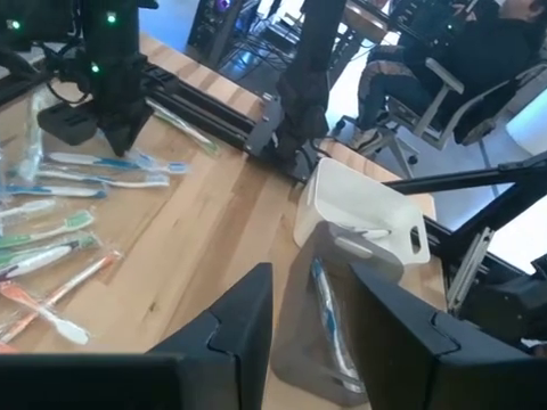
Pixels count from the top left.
Query: L/R offset to the toothbrush @ (32, 206) from the tips?
Result: From here, 0.284 m left.
Query: how far do I still have to push forward to be even with the toothbrush @ (32, 206)
Result: 0.280 m in the pointing direction.
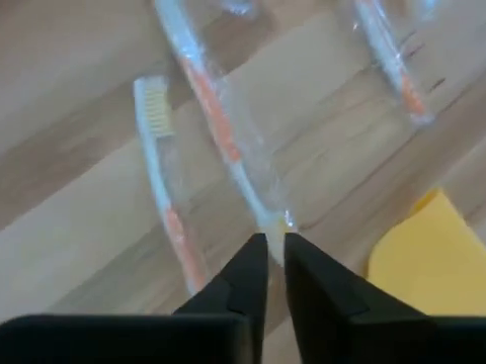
Query: L/R offset to the toothbrush @ (152, 110) from the tips?
Result: From here, 0.061 m left.
Query: how far do I still have to push forward to be even with the toothbrush @ (152, 110)
Result: 0.075 m in the pointing direction.
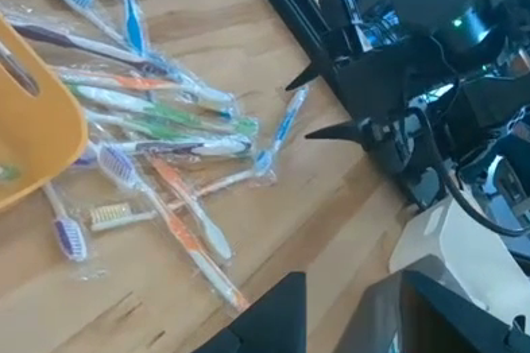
Query: L/R offset to the yellow bin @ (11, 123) from the tips?
Result: From here, 0.204 m left.
Query: how far do I still have to push forward to be even with the toothbrush @ (215, 237)
Result: 0.243 m in the pointing direction.
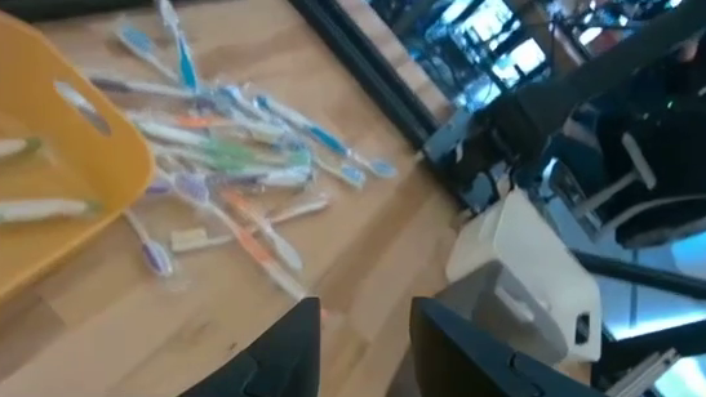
Query: L/R offset to the blue-and-white toothbrush @ (378, 166) from the tips?
Result: From here, 0.044 m right.
Query: how far do I still have to push forward to be even with the blue-and-white toothbrush @ (378, 166)
Result: 0.432 m in the pointing direction.
